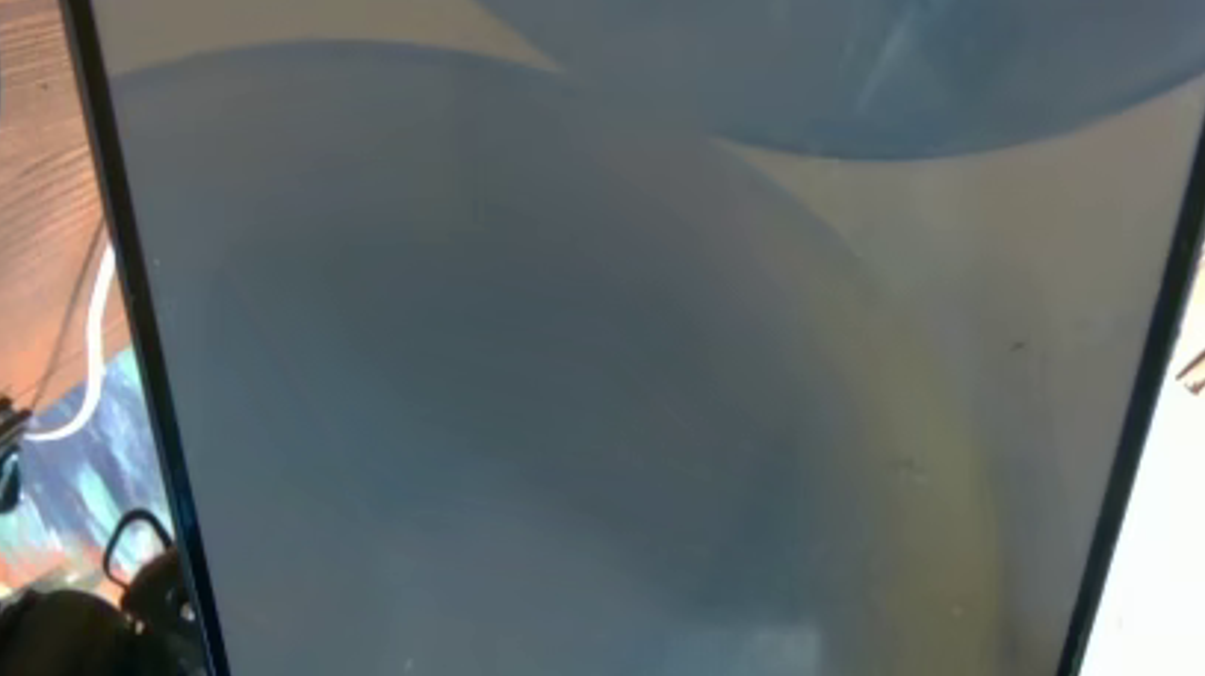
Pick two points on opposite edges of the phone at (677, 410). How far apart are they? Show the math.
Physical span ≈ 7.4 cm
Edges: (152, 410), (1150, 410)
Apparent span = 1150 - 152 = 998 px
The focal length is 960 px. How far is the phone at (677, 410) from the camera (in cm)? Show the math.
Distance = focal length × physical span / apparent span = 960 × 7.4 / 998 = 7.1 cm
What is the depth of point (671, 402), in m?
0.072
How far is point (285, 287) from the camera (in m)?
0.069
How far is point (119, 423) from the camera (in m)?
1.108
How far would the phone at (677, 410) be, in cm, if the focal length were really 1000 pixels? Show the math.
Distance = focal length × physical span / apparent span = 1000 × 7.4 / 998 = 7.4 cm
